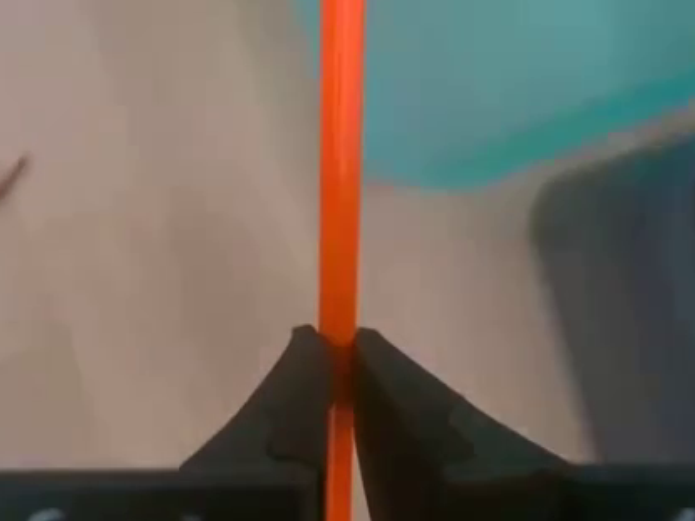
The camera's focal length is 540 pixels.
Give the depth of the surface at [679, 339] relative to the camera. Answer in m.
0.239
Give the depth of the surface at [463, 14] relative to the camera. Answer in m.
0.215
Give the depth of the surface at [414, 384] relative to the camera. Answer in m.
0.079
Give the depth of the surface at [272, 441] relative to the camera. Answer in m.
0.062
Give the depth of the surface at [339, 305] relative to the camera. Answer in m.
0.094
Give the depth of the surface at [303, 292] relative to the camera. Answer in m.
0.206
